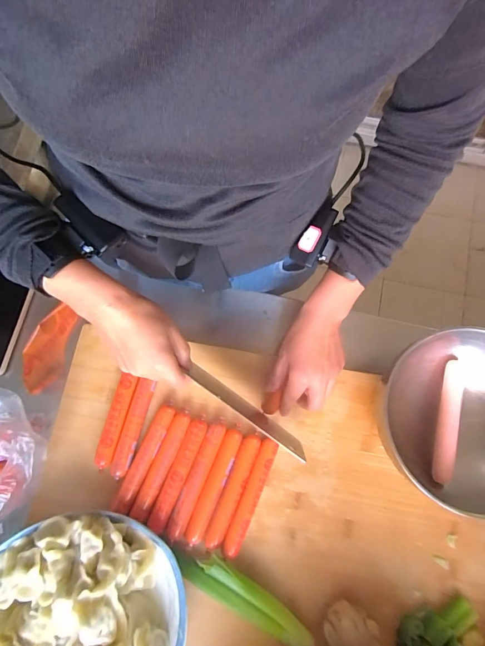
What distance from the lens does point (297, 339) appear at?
1.374ft

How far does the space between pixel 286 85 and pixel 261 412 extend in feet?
1.157

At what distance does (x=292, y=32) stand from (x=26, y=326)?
0.493 m

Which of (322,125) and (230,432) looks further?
(230,432)

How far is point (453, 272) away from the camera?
57.29 inches

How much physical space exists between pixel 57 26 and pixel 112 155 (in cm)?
6.9

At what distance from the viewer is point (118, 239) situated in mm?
350

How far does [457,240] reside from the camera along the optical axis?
4.825ft

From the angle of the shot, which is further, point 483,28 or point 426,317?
point 426,317

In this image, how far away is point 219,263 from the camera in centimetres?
39.5

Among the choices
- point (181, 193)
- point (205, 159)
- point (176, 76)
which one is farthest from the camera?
point (181, 193)

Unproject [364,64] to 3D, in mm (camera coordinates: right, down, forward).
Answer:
(67, -144, 201)

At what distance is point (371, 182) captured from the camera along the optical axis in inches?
14.28

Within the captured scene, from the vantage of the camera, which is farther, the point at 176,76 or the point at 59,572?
the point at 59,572

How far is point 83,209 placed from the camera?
35.2 cm

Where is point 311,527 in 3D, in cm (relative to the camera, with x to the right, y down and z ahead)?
(8.3, 24.6, 43.7)

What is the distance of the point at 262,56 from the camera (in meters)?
0.195

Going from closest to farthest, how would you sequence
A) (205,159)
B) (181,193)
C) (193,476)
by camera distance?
1. (205,159)
2. (181,193)
3. (193,476)

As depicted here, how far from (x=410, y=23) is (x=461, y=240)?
1.509 metres

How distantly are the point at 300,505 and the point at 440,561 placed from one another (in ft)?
0.572

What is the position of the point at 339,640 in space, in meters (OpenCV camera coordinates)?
(0.104, 0.341, 0.390)

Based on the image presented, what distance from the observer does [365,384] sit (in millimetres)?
481

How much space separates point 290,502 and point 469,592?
0.227 m
